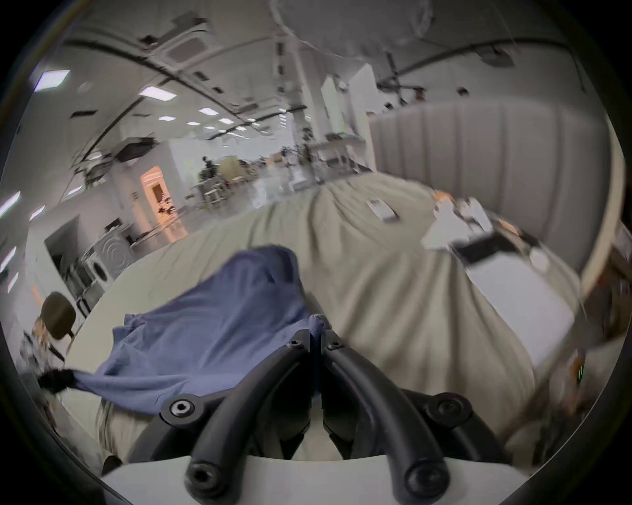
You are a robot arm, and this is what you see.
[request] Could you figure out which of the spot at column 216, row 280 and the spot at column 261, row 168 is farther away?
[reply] the spot at column 261, row 168
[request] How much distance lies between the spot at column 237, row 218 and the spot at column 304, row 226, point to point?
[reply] approx. 16.6 in
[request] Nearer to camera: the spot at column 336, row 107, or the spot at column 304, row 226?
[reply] the spot at column 304, row 226
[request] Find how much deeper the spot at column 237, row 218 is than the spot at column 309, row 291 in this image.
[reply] approx. 18.4 in
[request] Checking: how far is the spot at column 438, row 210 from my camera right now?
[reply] approx. 15.6 in
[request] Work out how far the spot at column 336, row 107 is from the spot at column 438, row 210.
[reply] approx. 160.8 in
